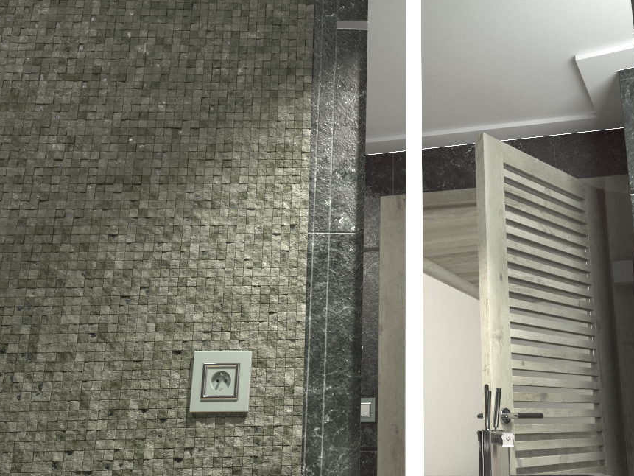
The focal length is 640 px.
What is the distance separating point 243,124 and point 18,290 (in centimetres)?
62

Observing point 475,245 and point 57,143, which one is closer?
point 475,245

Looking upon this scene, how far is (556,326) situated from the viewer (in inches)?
53.3

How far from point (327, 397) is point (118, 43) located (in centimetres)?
102

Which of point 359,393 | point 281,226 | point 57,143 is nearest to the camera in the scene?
point 359,393

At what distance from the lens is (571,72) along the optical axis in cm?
152

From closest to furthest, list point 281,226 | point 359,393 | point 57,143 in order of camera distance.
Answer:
point 359,393
point 281,226
point 57,143

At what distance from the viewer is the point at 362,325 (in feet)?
4.62

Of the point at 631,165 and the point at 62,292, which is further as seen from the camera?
the point at 62,292

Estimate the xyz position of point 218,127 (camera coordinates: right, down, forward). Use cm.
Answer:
(-23, -27, 162)

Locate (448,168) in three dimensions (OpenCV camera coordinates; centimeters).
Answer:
(31, -16, 148)

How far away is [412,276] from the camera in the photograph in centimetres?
142

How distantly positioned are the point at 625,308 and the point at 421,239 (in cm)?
49

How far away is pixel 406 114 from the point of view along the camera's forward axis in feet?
5.03

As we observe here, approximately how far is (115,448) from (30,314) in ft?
1.16

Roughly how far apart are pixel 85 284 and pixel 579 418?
1.13m

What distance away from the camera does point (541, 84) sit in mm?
1517

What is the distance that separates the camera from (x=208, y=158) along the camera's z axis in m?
1.60

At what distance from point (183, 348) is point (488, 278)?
0.69 m

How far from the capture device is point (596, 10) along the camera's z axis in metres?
1.56

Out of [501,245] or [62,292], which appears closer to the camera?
[501,245]

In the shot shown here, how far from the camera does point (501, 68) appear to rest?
1540 millimetres

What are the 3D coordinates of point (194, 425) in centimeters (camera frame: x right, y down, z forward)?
(-26, 40, 144)
